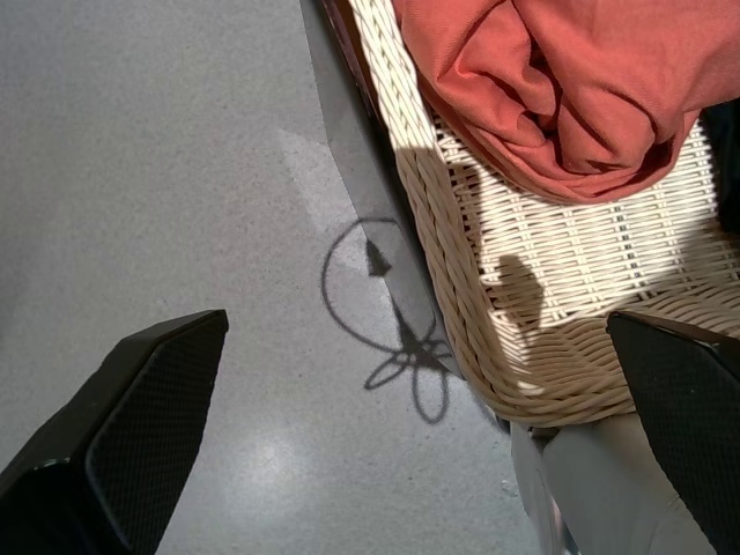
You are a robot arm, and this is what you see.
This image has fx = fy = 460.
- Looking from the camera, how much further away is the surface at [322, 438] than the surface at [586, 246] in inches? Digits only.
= 15.6
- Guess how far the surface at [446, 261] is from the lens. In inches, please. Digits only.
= 7.4
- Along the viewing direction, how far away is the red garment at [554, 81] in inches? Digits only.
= 7.0
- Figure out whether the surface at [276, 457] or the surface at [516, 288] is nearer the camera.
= surface at [516, 288]
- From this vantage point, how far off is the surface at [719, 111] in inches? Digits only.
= 8.6
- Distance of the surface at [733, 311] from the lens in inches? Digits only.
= 8.4
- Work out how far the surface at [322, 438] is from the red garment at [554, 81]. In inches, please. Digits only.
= 21.9
